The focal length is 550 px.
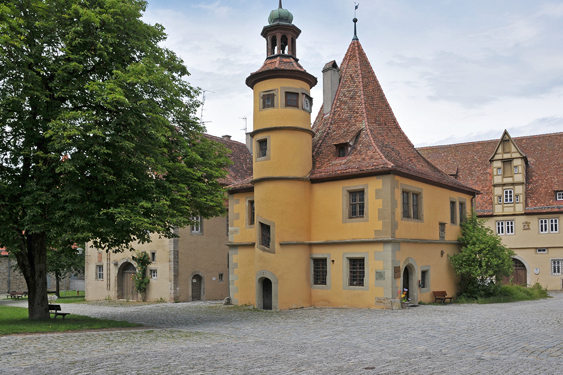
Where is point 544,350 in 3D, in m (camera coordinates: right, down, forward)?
(5.71, 3.54, 12.00)

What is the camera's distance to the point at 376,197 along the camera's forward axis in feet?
76.3

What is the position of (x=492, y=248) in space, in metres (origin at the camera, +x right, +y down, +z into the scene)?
(10.35, 3.01, 27.05)

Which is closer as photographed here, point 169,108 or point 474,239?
point 169,108

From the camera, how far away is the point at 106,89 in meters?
16.3

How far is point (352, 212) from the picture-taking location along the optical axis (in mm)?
24249

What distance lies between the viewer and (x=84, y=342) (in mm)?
14093

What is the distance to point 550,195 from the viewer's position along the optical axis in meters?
41.1

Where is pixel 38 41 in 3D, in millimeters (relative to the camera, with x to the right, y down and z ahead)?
(-7490, -4503, 16984)

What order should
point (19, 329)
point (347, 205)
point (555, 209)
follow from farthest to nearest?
point (555, 209) → point (347, 205) → point (19, 329)

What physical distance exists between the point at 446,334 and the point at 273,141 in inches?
501

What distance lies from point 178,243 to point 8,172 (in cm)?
1622

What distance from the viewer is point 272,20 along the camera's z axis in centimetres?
2650

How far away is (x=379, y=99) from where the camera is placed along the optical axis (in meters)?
28.2

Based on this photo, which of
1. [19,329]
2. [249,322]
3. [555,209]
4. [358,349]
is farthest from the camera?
[555,209]

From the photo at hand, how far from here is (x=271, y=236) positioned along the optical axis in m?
24.4

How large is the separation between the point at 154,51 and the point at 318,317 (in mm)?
11367

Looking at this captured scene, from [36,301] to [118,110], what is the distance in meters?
7.28

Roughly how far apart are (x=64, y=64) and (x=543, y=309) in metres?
19.9

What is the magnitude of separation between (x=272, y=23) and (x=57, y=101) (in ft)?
39.9

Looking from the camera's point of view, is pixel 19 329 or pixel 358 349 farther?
pixel 19 329

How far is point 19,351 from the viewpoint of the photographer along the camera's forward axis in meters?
12.6

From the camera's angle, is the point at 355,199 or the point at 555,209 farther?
the point at 555,209
